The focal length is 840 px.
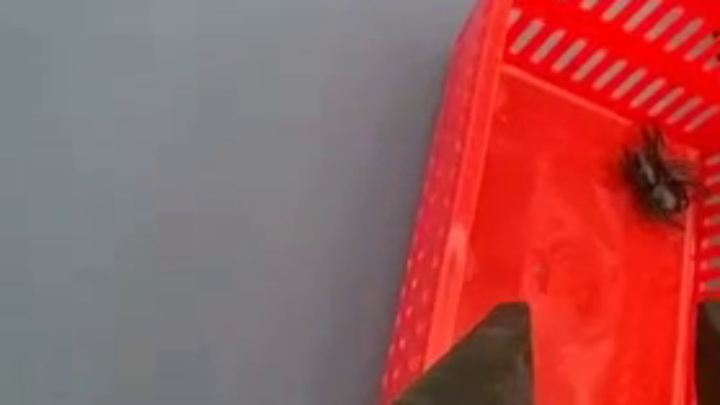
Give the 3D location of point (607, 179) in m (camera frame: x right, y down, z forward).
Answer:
(0.073, -0.007, 0.239)

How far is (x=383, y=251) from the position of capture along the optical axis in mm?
211

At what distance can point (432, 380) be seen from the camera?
0.263 ft

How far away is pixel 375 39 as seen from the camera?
22.9cm

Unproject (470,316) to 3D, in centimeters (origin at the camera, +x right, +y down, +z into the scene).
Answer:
(2.8, 2.9, 21.1)

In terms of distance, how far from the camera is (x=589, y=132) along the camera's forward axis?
0.242 metres

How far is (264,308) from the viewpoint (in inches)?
7.74

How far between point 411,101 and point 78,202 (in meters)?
0.085

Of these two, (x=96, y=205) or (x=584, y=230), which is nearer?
(x=96, y=205)

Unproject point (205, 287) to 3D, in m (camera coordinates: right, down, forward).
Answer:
(-0.033, 0.019, 0.194)

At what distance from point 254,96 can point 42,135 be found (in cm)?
4.7

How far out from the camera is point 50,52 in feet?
0.652

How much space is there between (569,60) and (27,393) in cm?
15.4

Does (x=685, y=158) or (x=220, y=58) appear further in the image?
(x=685, y=158)

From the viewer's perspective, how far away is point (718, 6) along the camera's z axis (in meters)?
0.204

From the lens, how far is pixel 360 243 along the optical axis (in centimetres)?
20.9

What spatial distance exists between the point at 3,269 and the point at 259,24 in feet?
0.268

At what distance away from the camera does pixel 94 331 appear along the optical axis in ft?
0.602

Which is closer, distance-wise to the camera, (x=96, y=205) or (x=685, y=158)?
(x=96, y=205)

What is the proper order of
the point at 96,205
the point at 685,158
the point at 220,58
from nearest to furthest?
the point at 96,205
the point at 220,58
the point at 685,158

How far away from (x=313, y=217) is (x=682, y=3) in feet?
0.356

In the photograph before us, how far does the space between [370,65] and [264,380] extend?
86 mm

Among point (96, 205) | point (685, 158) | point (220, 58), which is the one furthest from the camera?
point (685, 158)
